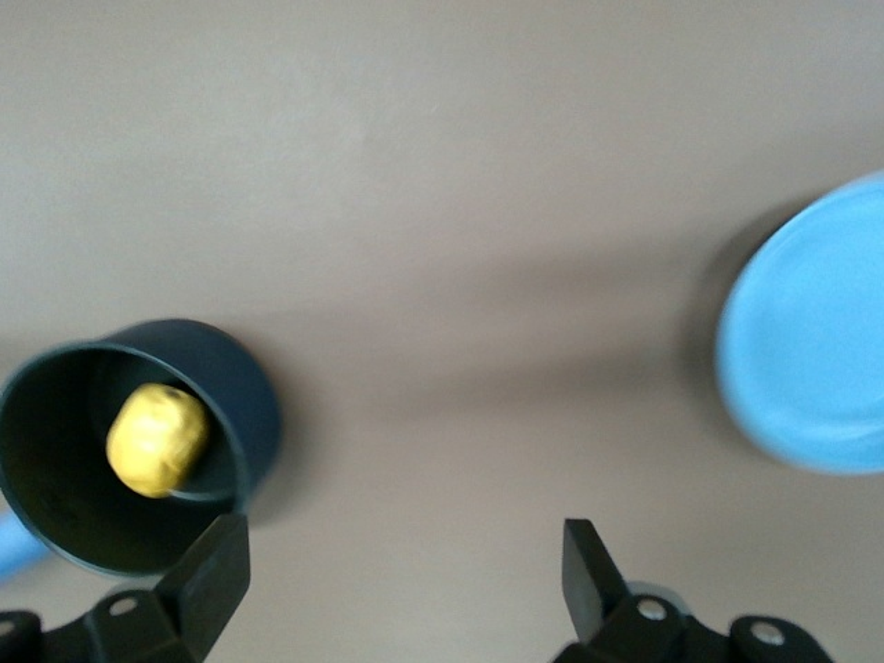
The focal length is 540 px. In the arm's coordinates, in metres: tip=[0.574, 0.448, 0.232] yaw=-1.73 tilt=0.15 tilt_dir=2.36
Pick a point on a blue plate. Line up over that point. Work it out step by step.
Blue plate: pixel (799, 344)
Spot straight below the gripper: (455, 339)
Error right in the picture ≈ 0.237 m
Error up in the picture ≈ 0.000 m
Picture right, in the arm's axes = (cos(yaw), sin(yaw)) = (cos(-1.73), sin(-1.73)) = (-0.159, -0.987)
Picture up, in the arm's axes = (-sin(yaw), cos(yaw)) = (0.987, -0.159)
Move = error right × picture right + error up × picture up = 0.237 × (-0.159, -0.987) + 0.000 × (0.987, -0.159) = (-0.038, -0.234) m
Target = tip + move = (0.574, 0.448) + (-0.038, -0.234) = (0.536, 0.214) m
Distance to move = √((-0.038)² + (-0.234)²) = 0.237 m
Lined up to begin with (within 0.02 m)? 0.237 ≥ 0.02, so no
